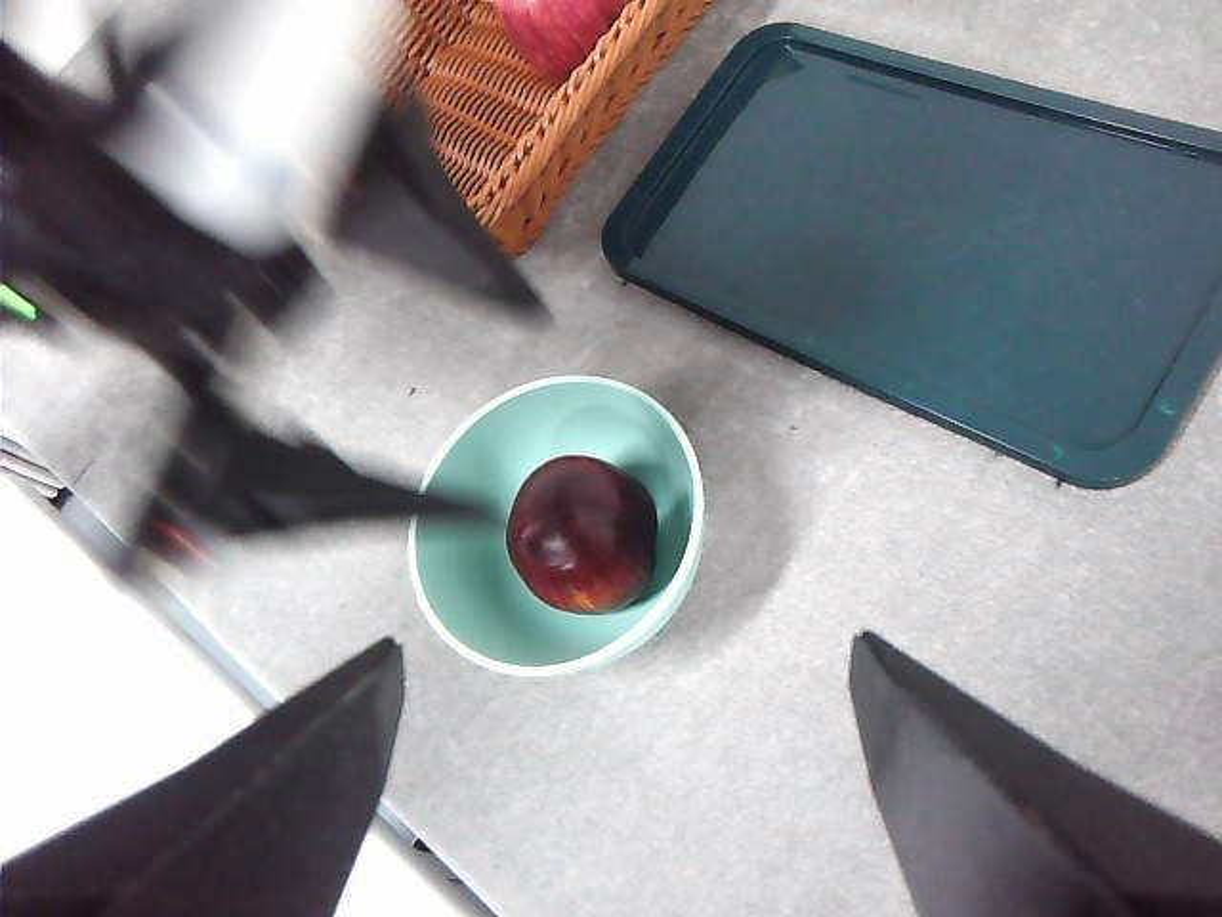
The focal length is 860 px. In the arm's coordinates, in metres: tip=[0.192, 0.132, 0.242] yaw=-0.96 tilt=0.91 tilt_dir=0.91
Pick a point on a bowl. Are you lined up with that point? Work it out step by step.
Bowl: pixel (455, 575)
Where the gripper would land if lowered straight down: (838, 812)
Error right in the picture: about -0.129 m
Error up in the picture: about 0.082 m
Picture right, in the arm's axes = (cos(yaw), sin(yaw)) = (cos(-0.96), sin(-0.96)) = (0.574, -0.819)
Picture up, in the arm's axes = (-sin(yaw), cos(yaw)) = (0.819, 0.574)
Move = error right * picture right + error up * picture up = -0.129 * (0.574, -0.819) + 0.082 * (0.819, 0.574) = (-0.007, 0.153) m
Target = tip + move = (0.192, 0.132) + (-0.007, 0.153) = (0.185, 0.285) m
Distance to move = sqrt((-0.007)^2 + 0.153^2) = 0.153 m
Lined up (within 0.02 m)? 0.153 >= 0.02, so no
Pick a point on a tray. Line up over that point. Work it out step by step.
Tray: pixel (936, 230)
Where the gripper would land if lowered straight down: (838, 812)
Error right in the picture: about 0.069 m
Error up in the picture: about 0.235 m
Picture right, in the arm's axes = (cos(yaw), sin(yaw)) = (cos(-0.96), sin(-0.96)) = (0.574, -0.819)
Picture up, in the arm's axes = (-sin(yaw), cos(yaw)) = (0.819, 0.574)
Move = error right * picture right + error up * picture up = 0.069 * (0.574, -0.819) + 0.235 * (0.819, 0.574) = (0.232, 0.078) m
Target = tip + move = (0.192, 0.132) + (0.232, 0.078) = (0.424, 0.210) m
Distance to move = sqrt(0.232^2 + 0.078^2) = 0.245 m
Already lined up (within 0.02 m)? 0.245 >= 0.02, so no
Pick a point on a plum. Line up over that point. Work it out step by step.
Plum: pixel (583, 533)
Where the gripper would land if lowered straight down: (838, 812)
Error right in the picture: about -0.070 m
Error up in the picture: about 0.086 m
Picture right, in the arm's axes = (cos(yaw), sin(yaw)) = (cos(-0.96), sin(-0.96)) = (0.574, -0.819)
Picture up, in the arm's axes = (-sin(yaw), cos(yaw)) = (0.819, 0.574)
Move = error right * picture right + error up * picture up = -0.070 * (0.574, -0.819) + 0.086 * (0.819, 0.574) = (0.030, 0.107) m
Target = tip + move = (0.192, 0.132) + (0.030, 0.107) = (0.222, 0.239) m
Distance to move = sqrt(0.030^2 + 0.107^2) = 0.111 m
Already lined up (within 0.02 m)? 0.111 >= 0.02, so no
